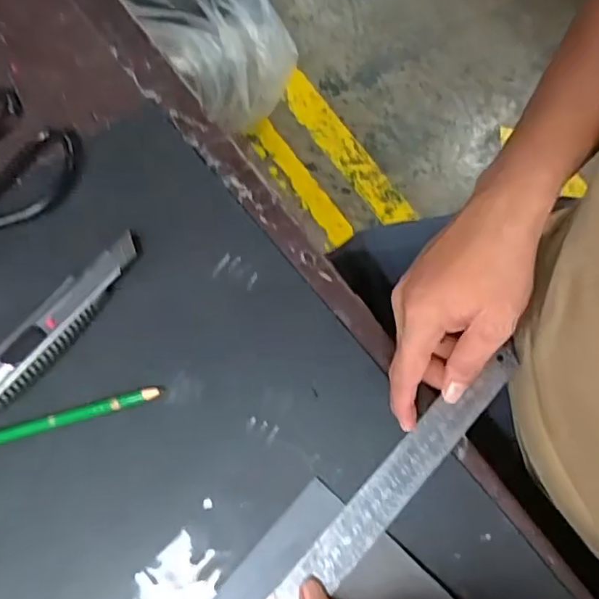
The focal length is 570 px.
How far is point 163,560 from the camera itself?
38.4 centimetres

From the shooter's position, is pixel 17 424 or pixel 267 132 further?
pixel 267 132

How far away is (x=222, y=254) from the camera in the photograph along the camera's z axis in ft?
1.436

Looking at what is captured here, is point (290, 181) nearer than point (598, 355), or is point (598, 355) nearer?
point (598, 355)

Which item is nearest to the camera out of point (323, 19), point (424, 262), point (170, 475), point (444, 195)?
point (424, 262)

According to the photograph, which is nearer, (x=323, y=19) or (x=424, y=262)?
(x=424, y=262)

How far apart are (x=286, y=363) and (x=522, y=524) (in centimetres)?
19.4

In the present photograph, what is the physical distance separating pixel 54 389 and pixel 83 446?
0.045 m

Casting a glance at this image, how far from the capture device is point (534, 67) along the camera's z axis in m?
1.356

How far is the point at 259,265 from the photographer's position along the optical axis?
0.433 m

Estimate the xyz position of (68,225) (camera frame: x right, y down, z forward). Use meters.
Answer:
(-0.175, -0.057, 0.453)

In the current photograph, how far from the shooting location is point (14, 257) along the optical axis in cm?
44.6

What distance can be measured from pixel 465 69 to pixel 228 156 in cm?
113.3

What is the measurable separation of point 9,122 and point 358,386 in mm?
353

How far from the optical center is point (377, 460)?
1.266 feet

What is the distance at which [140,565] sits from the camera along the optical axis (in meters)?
0.385

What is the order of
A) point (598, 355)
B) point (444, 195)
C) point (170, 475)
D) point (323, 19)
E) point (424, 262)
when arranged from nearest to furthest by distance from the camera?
point (598, 355) < point (424, 262) < point (170, 475) < point (444, 195) < point (323, 19)

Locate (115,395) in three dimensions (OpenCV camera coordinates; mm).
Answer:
(-126, 67, 409)

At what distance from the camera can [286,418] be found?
399mm

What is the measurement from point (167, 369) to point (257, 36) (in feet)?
3.436

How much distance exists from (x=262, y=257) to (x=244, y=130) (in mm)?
960

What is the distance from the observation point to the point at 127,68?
0.498m

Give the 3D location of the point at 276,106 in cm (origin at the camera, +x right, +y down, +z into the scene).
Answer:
(-5.0, -44.8, 132.3)
